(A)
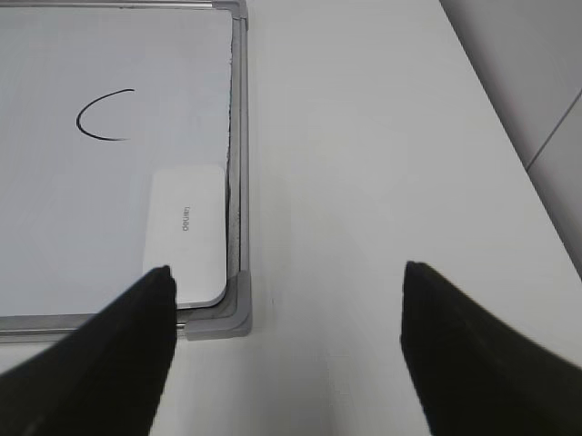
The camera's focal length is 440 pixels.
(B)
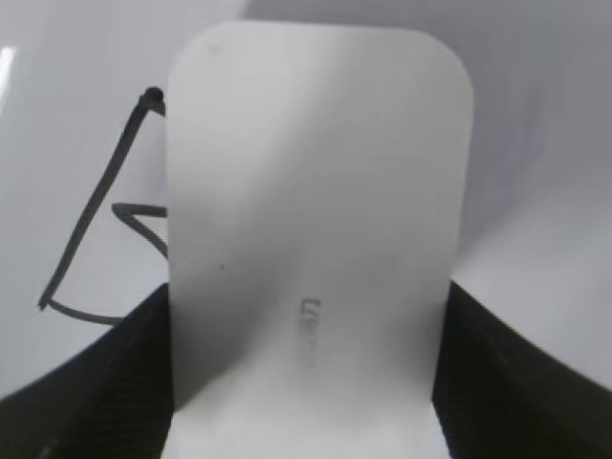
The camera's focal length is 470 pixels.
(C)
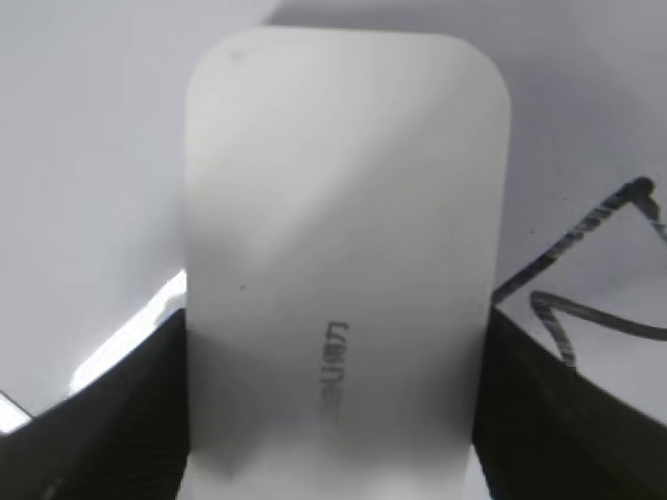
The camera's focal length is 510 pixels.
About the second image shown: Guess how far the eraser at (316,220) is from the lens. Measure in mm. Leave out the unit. 94
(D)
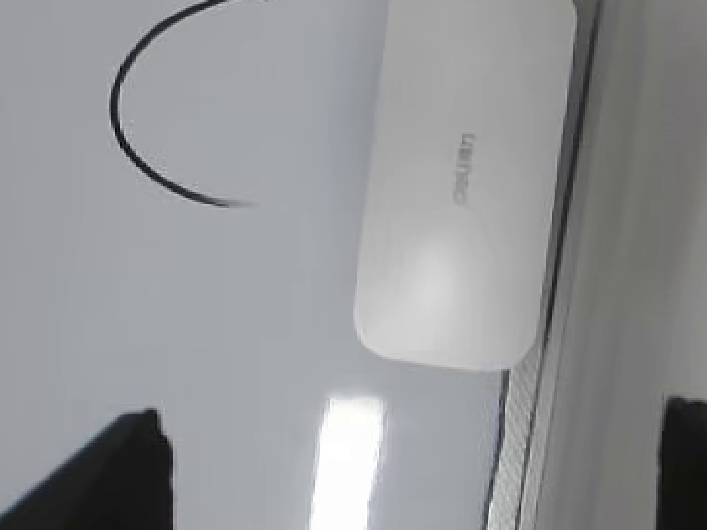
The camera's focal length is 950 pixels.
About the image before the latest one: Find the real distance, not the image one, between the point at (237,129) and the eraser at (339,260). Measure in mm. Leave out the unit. 30
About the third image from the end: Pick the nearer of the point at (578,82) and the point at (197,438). point at (197,438)
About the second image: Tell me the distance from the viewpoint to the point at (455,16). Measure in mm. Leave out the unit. 137
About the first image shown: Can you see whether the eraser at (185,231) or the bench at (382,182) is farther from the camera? bench
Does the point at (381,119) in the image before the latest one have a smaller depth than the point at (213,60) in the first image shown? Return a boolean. True
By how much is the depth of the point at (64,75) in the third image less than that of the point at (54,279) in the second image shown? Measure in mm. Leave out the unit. 36
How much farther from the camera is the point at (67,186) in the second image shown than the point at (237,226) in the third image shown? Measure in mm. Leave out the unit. 71
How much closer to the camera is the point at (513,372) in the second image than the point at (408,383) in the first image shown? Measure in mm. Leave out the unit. 237
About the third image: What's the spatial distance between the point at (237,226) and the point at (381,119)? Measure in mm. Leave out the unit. 33
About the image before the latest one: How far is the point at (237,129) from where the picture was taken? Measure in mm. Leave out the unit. 92
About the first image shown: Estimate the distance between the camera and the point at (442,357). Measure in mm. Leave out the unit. 96
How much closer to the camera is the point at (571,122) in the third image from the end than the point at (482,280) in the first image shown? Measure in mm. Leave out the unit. 226
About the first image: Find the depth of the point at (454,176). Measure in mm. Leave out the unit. 437
